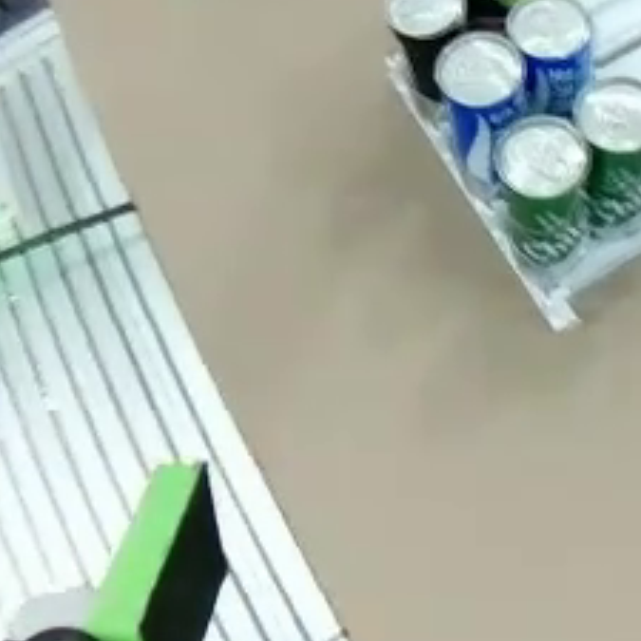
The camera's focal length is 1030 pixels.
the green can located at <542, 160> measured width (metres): 0.045
